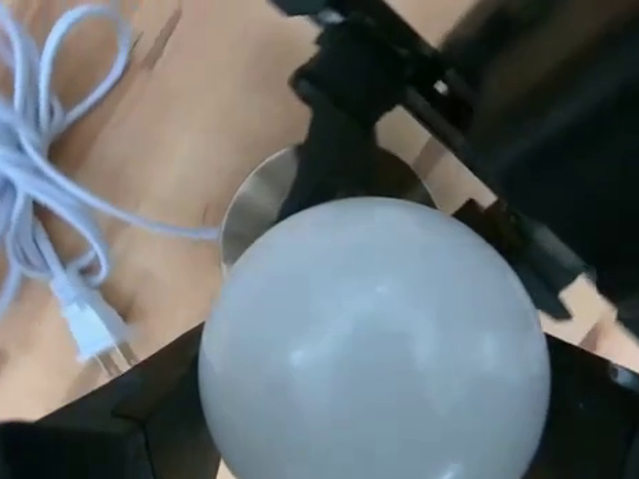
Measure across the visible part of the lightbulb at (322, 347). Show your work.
True span ~ 5.6 cm
Endpoints: (202, 347), (545, 347)
Span in pixels = 545 - 202 = 343 px
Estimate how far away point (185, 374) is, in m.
0.071
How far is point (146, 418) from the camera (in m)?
0.058
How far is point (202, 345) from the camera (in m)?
0.077
